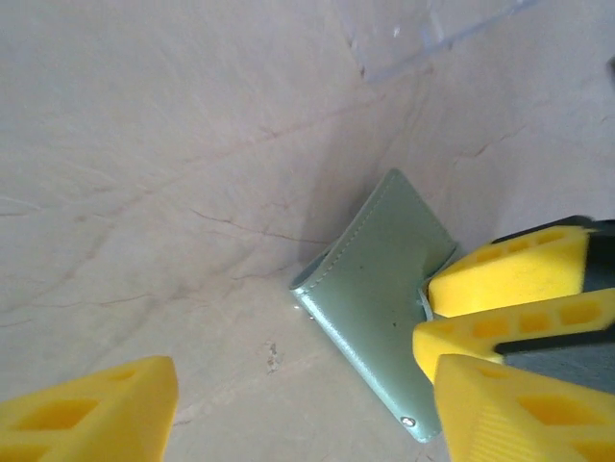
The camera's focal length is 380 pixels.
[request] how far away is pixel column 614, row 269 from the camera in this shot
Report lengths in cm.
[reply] 13.6 centimeters
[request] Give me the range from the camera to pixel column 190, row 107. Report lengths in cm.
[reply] 13.7 centimeters
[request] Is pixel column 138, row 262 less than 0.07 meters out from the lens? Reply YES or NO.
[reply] NO
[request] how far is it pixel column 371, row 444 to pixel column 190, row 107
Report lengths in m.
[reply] 0.172 meters
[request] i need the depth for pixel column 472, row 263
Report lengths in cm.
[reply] 16.2 centimeters
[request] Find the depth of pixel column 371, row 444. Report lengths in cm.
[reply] 18.2 centimeters
